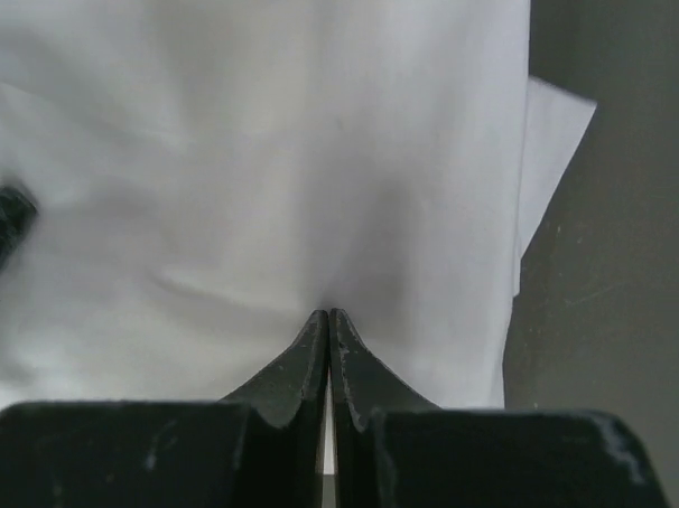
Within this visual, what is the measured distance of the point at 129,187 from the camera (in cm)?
14.7

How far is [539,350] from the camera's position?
0.536 feet

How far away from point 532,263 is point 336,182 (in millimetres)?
76

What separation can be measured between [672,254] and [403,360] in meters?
0.099

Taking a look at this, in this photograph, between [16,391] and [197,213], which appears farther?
[16,391]

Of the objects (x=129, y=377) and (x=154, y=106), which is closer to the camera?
(x=154, y=106)

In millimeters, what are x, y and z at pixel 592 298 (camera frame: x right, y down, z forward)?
(90, 16, 155)

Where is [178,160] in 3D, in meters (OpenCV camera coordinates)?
(-0.053, -0.031, 0.145)

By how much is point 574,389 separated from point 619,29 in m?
0.125

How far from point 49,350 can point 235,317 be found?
0.075m

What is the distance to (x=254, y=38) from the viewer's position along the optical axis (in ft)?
0.441

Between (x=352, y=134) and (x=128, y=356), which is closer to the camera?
(x=352, y=134)

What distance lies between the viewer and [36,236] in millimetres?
154

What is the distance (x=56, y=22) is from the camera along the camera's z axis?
0.134 m

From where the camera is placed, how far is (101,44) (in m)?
0.136

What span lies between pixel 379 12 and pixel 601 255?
10.9 centimetres

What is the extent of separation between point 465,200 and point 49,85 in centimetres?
13.9

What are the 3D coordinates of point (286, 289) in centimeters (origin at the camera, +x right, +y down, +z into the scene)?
(-1.9, 1.2, 15.4)

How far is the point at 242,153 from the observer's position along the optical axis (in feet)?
0.469

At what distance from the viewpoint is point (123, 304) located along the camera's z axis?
159mm

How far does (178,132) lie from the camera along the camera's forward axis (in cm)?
14.3
